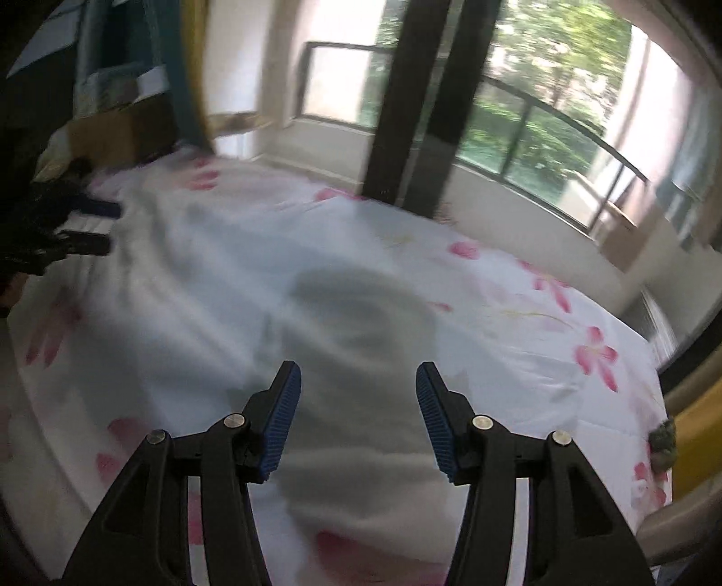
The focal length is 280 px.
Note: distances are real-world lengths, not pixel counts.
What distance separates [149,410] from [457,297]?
283 mm

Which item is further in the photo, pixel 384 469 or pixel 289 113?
pixel 289 113

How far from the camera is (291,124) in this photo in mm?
1630

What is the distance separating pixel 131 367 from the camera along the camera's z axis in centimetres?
14.7

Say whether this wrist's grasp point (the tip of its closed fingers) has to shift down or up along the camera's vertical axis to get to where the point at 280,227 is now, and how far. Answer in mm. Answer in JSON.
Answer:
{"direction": "up", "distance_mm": 120}

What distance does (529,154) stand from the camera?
50.86 inches

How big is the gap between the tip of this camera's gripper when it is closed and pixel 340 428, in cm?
4.9

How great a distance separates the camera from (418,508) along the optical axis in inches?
4.87

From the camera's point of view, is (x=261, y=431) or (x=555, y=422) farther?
(x=555, y=422)

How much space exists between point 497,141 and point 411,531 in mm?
1825

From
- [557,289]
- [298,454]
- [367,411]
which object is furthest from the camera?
[557,289]

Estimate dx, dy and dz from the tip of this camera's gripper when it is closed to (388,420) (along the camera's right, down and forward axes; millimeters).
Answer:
(17, 39, 33)

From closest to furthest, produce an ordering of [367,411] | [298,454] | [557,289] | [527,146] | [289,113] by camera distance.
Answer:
[298,454] < [367,411] < [557,289] < [527,146] < [289,113]

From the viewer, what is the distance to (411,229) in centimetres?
34.6

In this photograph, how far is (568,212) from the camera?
1403 millimetres

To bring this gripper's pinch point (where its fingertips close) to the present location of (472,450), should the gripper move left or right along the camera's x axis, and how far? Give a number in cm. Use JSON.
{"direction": "right", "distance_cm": 3.3}

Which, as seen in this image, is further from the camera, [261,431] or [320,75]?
[320,75]

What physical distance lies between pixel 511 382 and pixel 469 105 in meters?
0.352

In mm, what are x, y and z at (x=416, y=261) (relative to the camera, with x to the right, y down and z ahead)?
(62, -41, 298)

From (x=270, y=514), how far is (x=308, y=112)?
2126 millimetres

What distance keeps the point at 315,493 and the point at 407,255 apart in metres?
0.249

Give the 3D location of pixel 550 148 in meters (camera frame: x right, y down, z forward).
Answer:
(1.160, -0.924, 1.208)

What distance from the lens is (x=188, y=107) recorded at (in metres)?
0.348

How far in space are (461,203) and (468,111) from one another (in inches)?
54.56

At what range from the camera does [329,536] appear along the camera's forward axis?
0.357 feet

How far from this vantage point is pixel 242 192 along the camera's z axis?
1.140ft

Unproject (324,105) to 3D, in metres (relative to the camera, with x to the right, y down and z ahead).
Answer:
(-0.247, -1.339, 1.568)
